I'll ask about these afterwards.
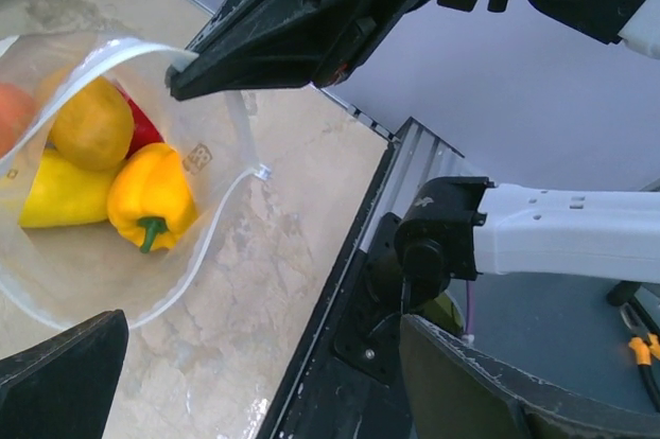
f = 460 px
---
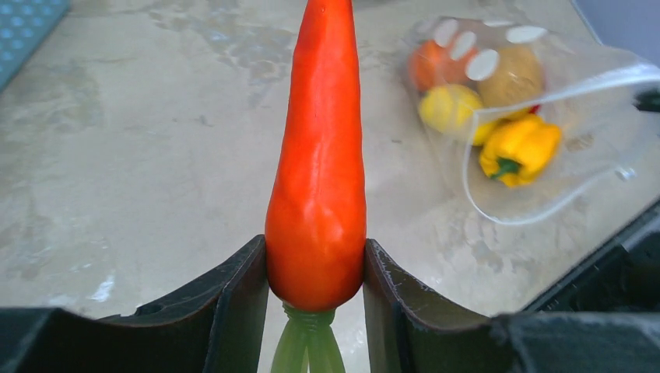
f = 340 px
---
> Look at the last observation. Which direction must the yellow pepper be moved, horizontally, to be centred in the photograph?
left
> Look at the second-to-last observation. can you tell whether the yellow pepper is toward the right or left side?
left
